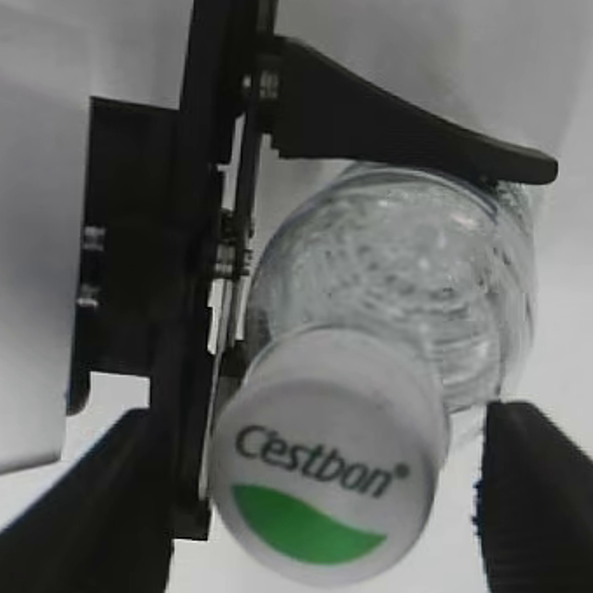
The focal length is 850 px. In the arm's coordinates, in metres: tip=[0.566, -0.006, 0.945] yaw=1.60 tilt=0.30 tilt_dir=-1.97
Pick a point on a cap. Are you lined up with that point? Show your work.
Cap: at (327, 473)
Spot straight below the gripper: (328, 468)
Offset right in the image ≈ 0.002 m
Offset up in the image ≈ 0.004 m
Image right, in the arm's axes = (cos(yaw), sin(yaw)) = (cos(1.60), sin(1.60)) = (-0.029, 1.000)
Image up, in the arm's axes = (-sin(yaw), cos(yaw)) = (-1.000, -0.029)
Move = offset right × image right + offset up × image up = 0.002 × (-0.029, 1.000) + 0.004 × (-1.000, -0.029) = (-0.004, 0.002) m
New position = tip + move = (0.566, -0.006) + (-0.004, 0.002) = (0.562, -0.004) m
Length of the move = √((-0.004)² + 0.002²) = 0.004 m
Lined up (within 0.02 m)? 0.004 < 0.02, so yes
